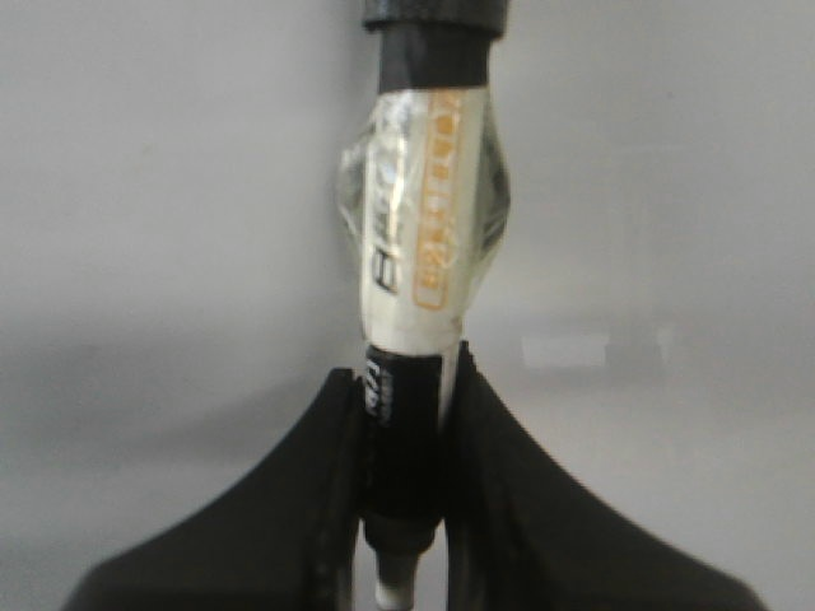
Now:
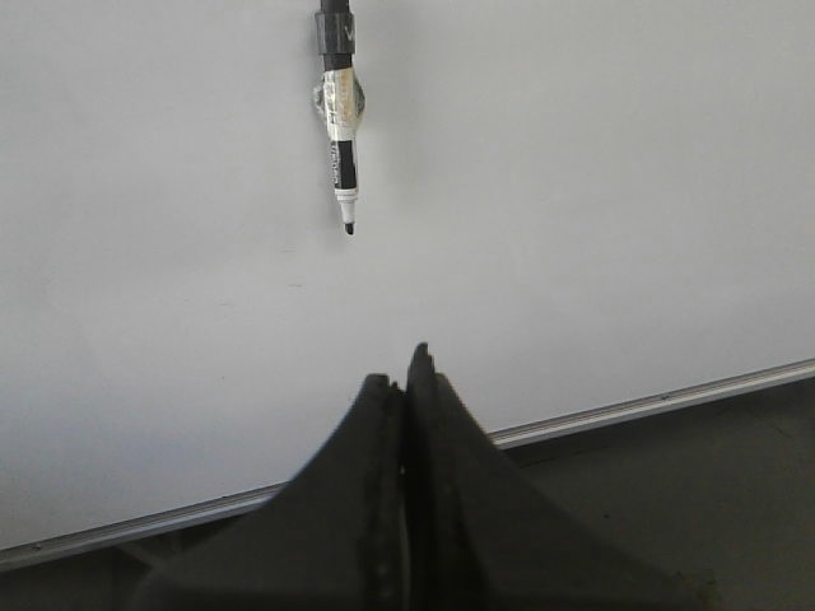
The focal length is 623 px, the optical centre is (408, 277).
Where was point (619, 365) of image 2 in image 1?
out of view
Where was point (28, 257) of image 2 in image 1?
out of view
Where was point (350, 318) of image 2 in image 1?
out of view
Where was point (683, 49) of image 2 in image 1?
out of view
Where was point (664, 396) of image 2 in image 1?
out of view
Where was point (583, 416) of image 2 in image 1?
out of view
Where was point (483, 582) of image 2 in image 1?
on the gripper
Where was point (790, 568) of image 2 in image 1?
out of view
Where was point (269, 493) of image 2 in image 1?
out of view
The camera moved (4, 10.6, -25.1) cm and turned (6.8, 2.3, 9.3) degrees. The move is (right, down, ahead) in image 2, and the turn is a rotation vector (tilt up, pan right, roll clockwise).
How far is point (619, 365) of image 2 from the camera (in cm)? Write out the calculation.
Same point in image 1: out of view, so can't triangulate
Estimated depth ≈ 48.2 cm
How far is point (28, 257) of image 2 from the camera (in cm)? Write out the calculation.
Same point in image 1: out of view, so can't triangulate
Estimated depth ≈ 37.5 cm
